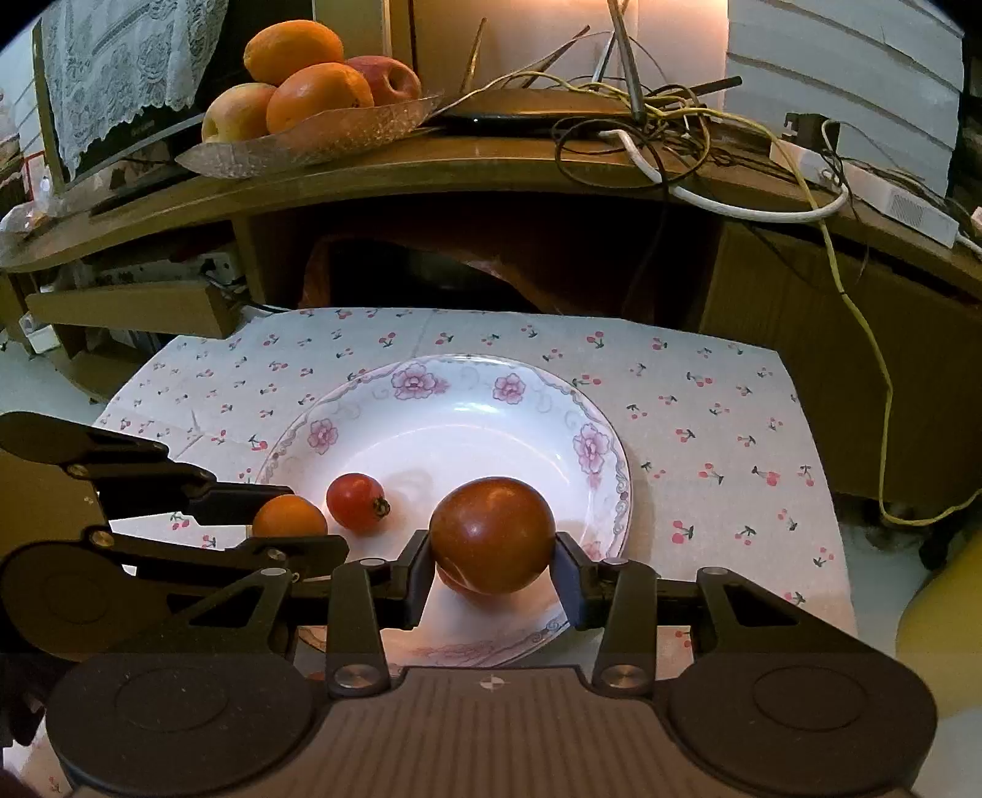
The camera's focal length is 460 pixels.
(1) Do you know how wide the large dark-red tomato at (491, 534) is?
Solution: Something like 1.5 in.
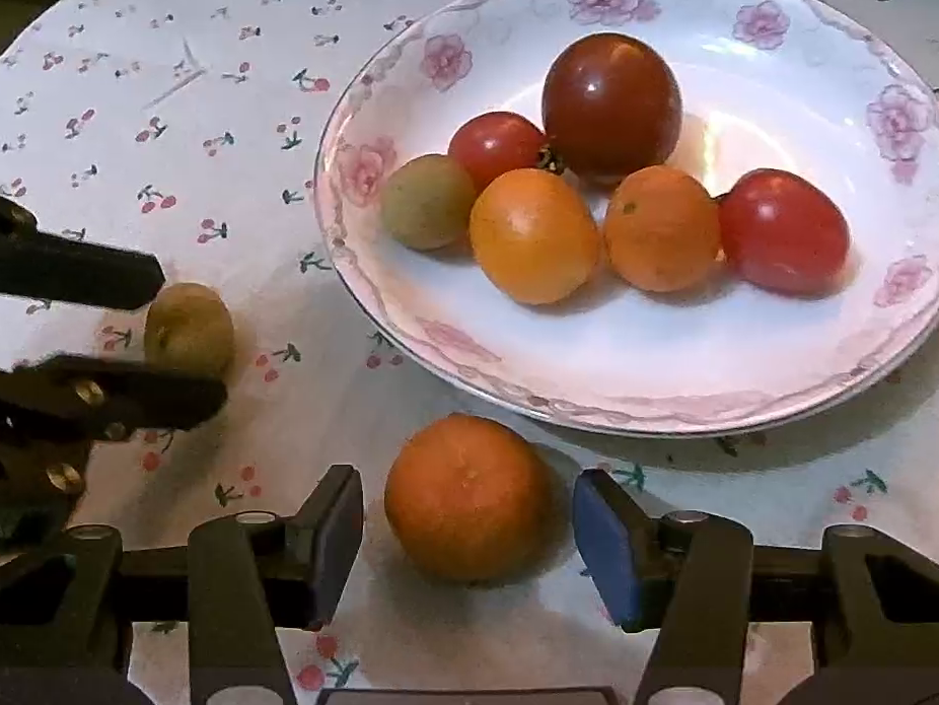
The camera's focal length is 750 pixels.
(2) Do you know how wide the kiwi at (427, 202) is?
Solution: Something like 1.0 in.
